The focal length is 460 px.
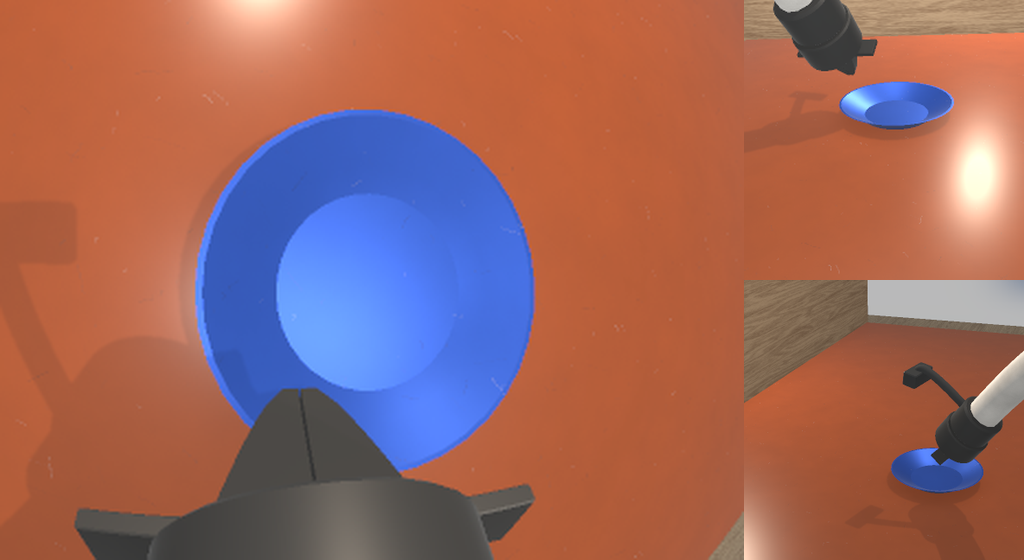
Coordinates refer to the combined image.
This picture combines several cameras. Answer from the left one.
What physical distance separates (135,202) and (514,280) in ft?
0.648

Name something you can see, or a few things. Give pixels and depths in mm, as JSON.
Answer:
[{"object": "plate", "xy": [367, 280], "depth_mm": 229}]

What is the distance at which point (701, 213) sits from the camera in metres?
0.357

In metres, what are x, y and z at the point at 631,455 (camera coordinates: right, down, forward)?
(0.206, 0.132, 0.305)

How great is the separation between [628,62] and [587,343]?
0.790 ft

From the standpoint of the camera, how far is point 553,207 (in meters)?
0.282

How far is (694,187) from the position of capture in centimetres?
35.6

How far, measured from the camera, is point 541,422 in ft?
0.888

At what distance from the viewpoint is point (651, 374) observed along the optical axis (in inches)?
12.38

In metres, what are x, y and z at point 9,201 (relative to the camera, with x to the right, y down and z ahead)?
(-0.172, -0.036, 0.170)

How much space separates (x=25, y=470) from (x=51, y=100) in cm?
19.2

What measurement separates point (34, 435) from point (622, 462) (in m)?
0.378

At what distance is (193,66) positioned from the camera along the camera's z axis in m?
0.207

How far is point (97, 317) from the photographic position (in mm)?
185

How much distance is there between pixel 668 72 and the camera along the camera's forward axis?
14.24 inches
